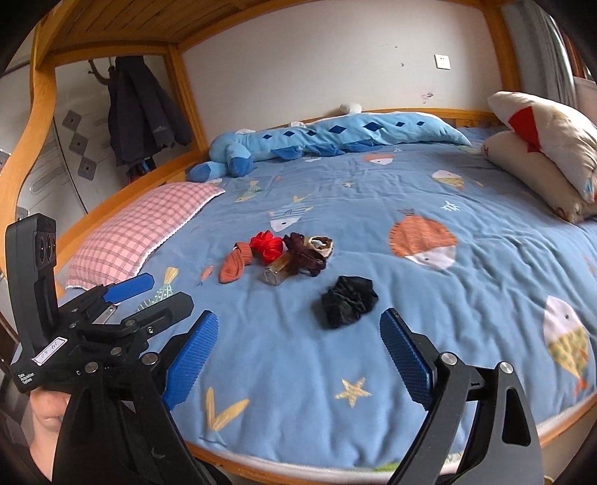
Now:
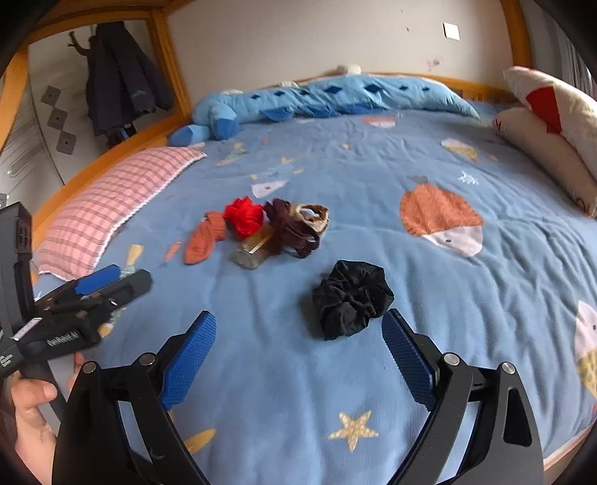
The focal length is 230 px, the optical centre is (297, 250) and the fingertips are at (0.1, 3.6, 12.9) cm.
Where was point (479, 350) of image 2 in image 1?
[447, 335]
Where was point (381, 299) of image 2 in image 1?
[369, 300]
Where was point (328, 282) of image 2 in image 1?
[332, 291]
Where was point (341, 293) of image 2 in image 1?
[341, 297]
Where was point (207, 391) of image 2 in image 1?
[243, 370]
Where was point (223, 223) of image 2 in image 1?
[250, 251]
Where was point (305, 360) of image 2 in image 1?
[317, 344]
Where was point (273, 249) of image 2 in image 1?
[292, 270]
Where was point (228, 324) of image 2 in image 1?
[258, 323]
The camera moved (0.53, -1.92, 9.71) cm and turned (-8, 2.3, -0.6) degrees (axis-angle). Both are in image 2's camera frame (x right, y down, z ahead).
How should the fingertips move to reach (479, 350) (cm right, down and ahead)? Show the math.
Match in image 1: (447, 335)
Lens distortion: too large to triangulate
Depth by eye ~ 14.9 cm
Right of the camera ~ 17.0 cm
Down from the camera ~ 9.3 cm
From the fingertips = (right, down, depth) - fingertips = (17.0, 9.3, 14.9) - (0.1, 3.6, 12.9) = (16.9, 5.7, 2.0) cm
Between the fingers? no
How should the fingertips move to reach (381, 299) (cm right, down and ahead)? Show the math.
Match in image 1: (369, 300)
Lens distortion: small
Without the rotation = (369, 300) rotated by (8, -2.3, 0.6) degrees = (357, 267)
Parallax in y = 267 - 299 = -32 px
Pixels from centre = 267 - 250 = 17 px
Depth = (focal length * move down - pixels from centre * move ahead) / parallax = (230 * (-1.92) - 17 * 9.71) / (-32) = (-441.6 - 165.07) / (-32) = -606.67 / (-32) = 19.0 cm
Right of the camera ~ 7.4 cm
Down from the camera ~ 4.3 cm
From the fingertips = (right, down, depth) - fingertips = (7.4, 4.3, 19.0) - (0.1, 3.6, 12.9) = (7.3, 0.7, 6.1) cm
Between the fingers? no
